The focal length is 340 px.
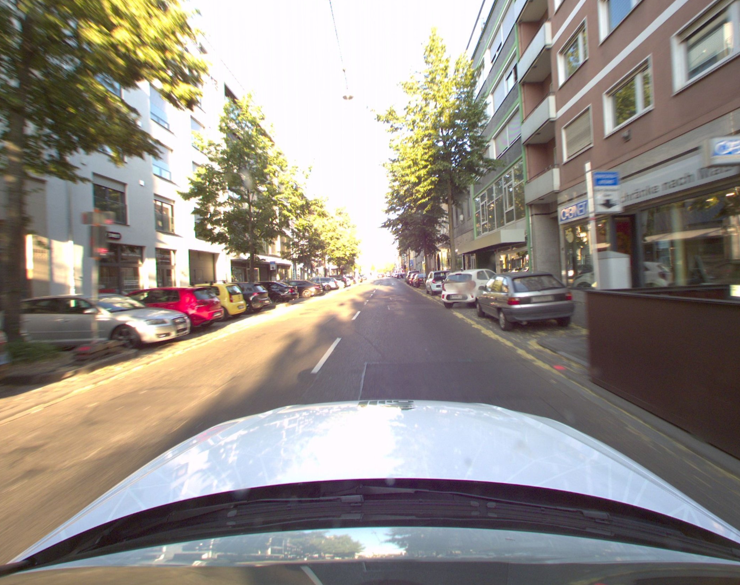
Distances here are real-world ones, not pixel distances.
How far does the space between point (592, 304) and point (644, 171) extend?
6.90 meters

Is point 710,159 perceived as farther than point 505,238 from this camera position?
No

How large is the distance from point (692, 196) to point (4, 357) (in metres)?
12.8

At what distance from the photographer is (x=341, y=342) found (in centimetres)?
774

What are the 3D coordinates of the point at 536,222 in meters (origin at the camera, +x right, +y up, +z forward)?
(7.71, 3.21, 15.40)

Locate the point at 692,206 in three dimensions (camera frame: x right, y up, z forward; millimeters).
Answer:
(9624, 2547, 9749)

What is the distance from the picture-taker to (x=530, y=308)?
7.82 meters

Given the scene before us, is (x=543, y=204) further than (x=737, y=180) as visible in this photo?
Yes

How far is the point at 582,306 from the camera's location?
4.58 m

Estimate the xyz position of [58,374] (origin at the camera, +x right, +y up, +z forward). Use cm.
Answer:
(-534, -137, 616)

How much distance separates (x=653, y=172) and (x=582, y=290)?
6255 mm

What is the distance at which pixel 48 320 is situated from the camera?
27.4ft

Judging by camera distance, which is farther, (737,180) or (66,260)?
(66,260)

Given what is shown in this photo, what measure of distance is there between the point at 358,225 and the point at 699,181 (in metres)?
46.8

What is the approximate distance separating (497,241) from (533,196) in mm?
2721

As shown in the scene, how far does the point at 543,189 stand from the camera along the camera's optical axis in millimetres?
13690

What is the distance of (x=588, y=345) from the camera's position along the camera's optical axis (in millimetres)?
4510

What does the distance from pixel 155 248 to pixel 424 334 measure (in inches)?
661

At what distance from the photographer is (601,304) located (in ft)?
13.6

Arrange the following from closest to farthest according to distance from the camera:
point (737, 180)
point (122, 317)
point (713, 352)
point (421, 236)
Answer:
point (713, 352), point (737, 180), point (122, 317), point (421, 236)

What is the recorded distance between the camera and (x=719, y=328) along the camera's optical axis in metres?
2.67

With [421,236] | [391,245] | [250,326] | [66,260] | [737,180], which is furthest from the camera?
[421,236]

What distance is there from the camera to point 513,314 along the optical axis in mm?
7938
